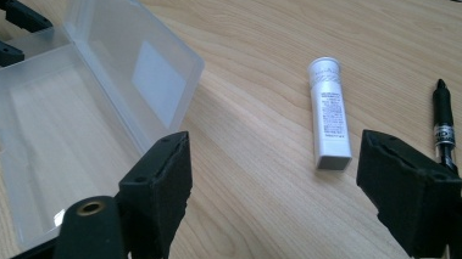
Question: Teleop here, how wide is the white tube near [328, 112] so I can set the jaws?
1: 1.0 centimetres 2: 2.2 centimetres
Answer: 2

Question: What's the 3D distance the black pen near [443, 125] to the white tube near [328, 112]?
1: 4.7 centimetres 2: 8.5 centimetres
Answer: 2

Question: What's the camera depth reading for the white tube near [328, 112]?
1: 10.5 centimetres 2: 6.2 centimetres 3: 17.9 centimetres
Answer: 3

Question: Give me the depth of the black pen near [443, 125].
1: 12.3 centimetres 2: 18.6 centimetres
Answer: 2

